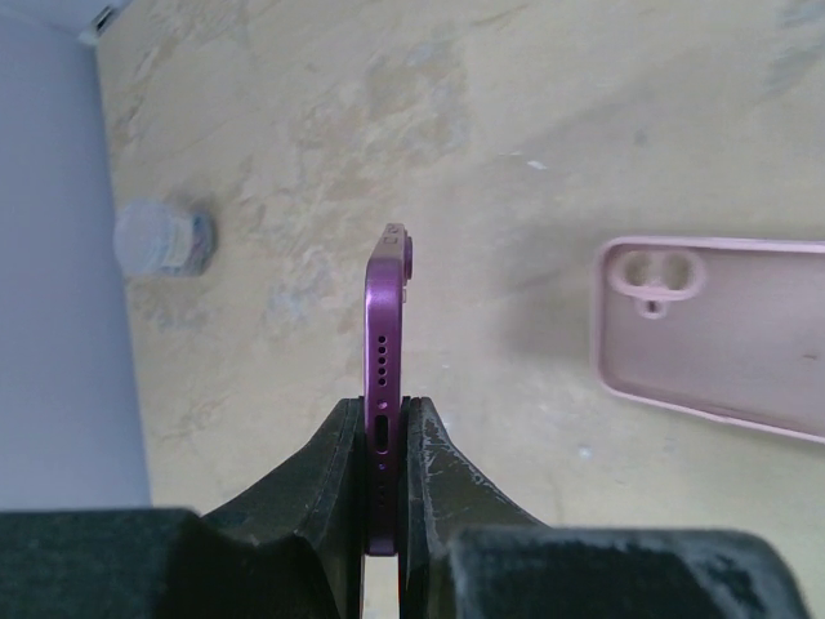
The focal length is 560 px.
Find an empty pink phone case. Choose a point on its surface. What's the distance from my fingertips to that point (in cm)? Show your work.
Where the fingertips would meet: pixel (390, 408), depth ≈ 14.8 cm
Empty pink phone case: pixel (780, 342), depth ≈ 23.0 cm
Ahead = object depth − fingertip depth = 23.0 − 14.8 = 8.2 cm
Right of the fingertips ≈ 15.9 cm
Down from the fingertips ≈ -1.3 cm
Distance = √(ahead² + right² + down²) = √(8.2² + 15.9² + (-1.3)²) = 17.9 cm
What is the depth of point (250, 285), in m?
0.424
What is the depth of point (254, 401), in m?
0.421
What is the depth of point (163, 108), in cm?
49.6
